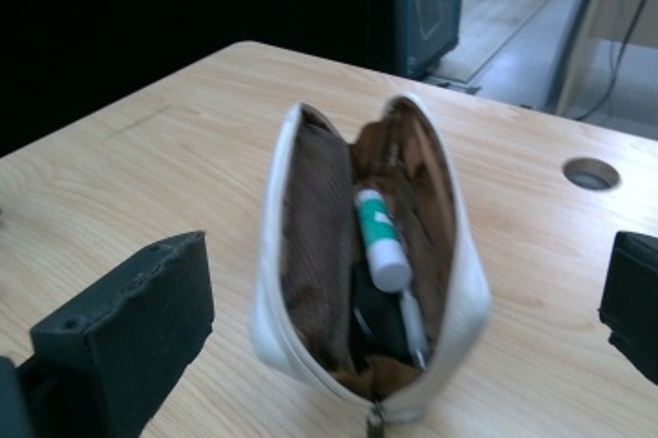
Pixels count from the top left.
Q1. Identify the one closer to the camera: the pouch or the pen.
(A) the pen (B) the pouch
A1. B

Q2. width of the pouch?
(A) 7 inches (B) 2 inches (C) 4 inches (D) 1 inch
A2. C

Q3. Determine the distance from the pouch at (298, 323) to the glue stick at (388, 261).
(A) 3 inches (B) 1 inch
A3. A

